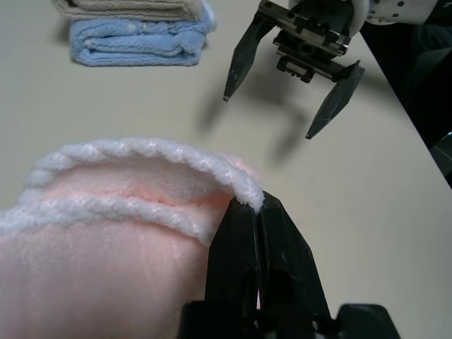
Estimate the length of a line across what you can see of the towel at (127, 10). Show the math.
Real size ≈ 16.4 cm
Opposite edges: (58, 10), (201, 10)
Size in the image = 201 - 58 = 143 px
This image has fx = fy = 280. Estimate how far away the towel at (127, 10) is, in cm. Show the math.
Distance = focal length * real size / size in the image = 280 * 16.4 / 143 = 32.1 cm
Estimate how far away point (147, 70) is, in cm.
32.8
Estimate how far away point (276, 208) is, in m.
0.100
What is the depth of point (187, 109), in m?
0.291
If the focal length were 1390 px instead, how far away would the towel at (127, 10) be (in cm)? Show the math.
Distance = focal length * real size / size in the image = 1390 * 16.4 / 143 = 159.4 cm
